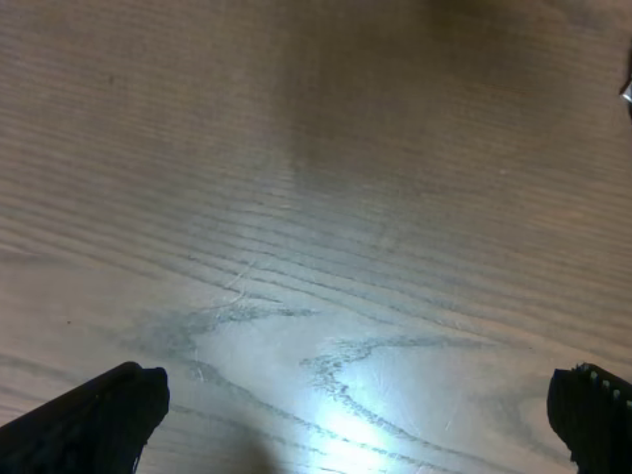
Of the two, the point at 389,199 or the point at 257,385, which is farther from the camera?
the point at 257,385

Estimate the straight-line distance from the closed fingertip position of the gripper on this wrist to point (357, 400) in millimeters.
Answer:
172

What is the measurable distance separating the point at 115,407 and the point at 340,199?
0.171m

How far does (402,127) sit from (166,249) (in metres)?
0.146

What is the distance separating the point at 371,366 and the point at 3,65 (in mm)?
254

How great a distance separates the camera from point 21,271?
25.5cm

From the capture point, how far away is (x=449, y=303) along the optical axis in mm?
239

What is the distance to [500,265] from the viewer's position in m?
0.233

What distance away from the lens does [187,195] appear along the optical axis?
240 millimetres

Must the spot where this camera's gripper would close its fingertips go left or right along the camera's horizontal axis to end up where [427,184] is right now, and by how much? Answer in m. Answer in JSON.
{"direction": "right", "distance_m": 0.052}

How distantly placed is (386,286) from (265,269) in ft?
0.226

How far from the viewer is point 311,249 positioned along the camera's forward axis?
0.788ft

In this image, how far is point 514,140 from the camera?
0.221 meters

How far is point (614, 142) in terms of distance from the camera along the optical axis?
0.217 metres

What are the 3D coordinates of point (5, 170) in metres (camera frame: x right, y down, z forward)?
(-0.165, -0.036, 0.246)

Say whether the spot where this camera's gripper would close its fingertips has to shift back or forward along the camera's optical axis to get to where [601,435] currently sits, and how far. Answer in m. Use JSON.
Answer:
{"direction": "back", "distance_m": 0.025}

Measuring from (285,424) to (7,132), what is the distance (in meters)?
0.222

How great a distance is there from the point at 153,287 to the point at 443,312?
0.165 meters

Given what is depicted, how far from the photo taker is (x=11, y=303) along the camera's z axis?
0.259 meters

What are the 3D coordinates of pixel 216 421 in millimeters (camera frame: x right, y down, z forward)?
(-59, 111, 263)

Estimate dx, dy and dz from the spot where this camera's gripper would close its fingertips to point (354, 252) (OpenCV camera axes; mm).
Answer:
(13, -25, 144)

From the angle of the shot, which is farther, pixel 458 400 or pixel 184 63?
pixel 458 400

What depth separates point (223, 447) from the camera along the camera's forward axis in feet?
0.872

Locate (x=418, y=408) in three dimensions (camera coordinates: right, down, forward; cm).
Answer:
(6.2, 10.4, 25.2)
